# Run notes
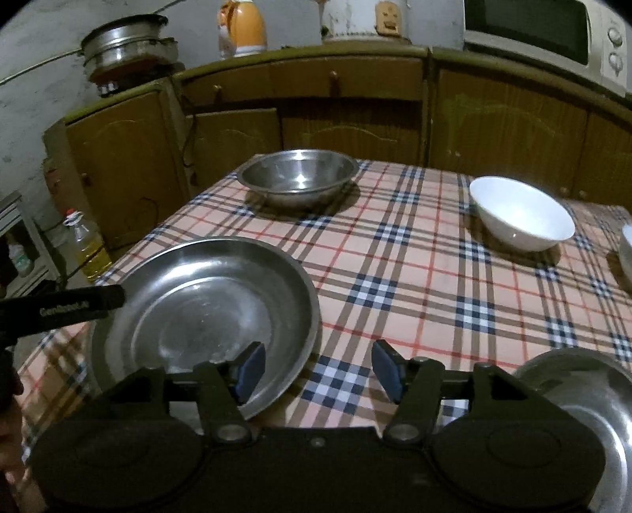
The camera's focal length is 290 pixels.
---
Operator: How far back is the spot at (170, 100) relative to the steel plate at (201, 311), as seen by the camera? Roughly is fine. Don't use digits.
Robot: fifty centimetres
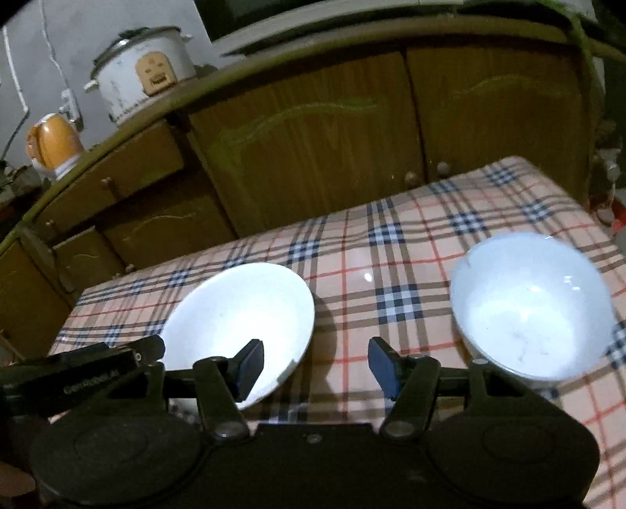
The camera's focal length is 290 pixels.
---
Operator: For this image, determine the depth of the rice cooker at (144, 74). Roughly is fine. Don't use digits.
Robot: forty-eight centimetres
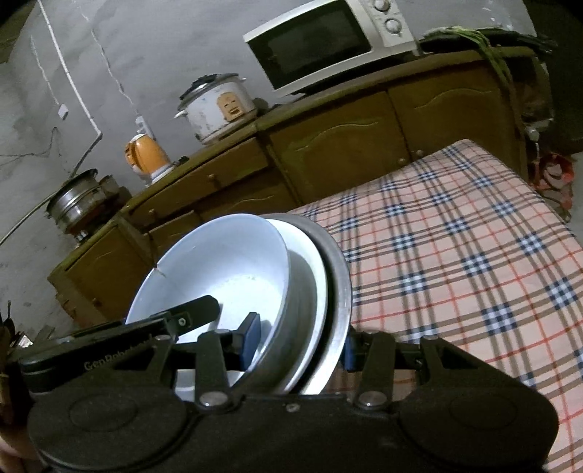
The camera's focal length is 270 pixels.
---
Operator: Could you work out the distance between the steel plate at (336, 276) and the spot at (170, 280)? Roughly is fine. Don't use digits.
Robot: twelve centimetres
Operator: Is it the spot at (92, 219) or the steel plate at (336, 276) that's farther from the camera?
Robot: the spot at (92, 219)
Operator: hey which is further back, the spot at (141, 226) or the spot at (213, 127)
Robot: the spot at (141, 226)
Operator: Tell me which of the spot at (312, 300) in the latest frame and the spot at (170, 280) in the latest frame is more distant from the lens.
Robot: the spot at (170, 280) in the latest frame
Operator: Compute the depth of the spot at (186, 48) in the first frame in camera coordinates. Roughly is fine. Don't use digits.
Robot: one hundred eight centimetres
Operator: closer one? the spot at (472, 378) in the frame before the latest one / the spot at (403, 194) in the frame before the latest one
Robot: the spot at (472, 378) in the frame before the latest one
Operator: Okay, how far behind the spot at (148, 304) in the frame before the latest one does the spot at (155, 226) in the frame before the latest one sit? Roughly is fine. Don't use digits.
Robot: twenty-one centimetres
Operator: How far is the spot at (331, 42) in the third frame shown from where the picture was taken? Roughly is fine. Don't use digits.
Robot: fifty-nine centimetres
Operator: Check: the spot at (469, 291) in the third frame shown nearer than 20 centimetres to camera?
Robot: no
